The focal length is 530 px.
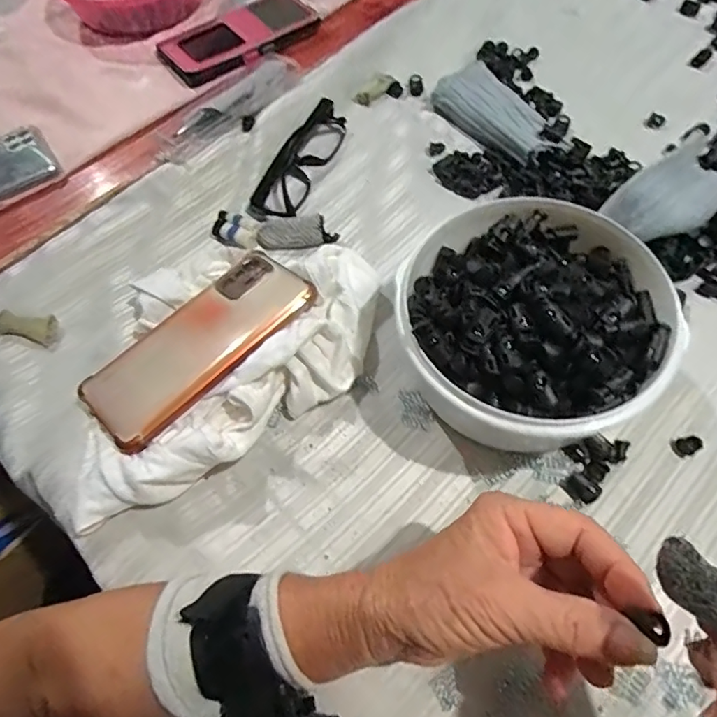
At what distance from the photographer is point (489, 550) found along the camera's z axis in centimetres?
23.0

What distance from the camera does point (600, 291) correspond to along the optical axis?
31.5cm

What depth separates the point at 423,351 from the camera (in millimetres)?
291

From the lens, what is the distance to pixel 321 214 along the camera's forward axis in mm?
426

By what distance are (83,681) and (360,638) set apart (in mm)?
132

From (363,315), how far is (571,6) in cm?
46.4

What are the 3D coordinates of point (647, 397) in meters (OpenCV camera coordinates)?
(0.154, 0.021, 0.280)

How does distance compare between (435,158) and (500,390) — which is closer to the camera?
(500,390)

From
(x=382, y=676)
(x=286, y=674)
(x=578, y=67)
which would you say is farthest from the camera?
(x=578, y=67)

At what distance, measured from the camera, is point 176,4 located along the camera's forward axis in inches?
22.53

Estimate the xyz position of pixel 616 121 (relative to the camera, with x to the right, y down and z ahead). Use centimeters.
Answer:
(23.3, -21.4, 47.5)

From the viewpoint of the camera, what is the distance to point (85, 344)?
1.305ft

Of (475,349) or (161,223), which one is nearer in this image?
(475,349)

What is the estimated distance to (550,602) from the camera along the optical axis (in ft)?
0.687

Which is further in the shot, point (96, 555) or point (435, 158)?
point (435, 158)

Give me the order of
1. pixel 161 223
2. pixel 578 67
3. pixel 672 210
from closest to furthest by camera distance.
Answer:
pixel 672 210, pixel 161 223, pixel 578 67

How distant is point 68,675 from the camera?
247 millimetres

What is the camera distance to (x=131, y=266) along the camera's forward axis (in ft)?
1.414

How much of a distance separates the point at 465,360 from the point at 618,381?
0.275 feet

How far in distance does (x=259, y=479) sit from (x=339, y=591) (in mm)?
115

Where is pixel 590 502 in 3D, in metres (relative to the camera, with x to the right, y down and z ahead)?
(0.143, 0.089, 0.324)

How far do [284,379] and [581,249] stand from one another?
8.50 inches

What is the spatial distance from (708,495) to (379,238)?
0.950 feet
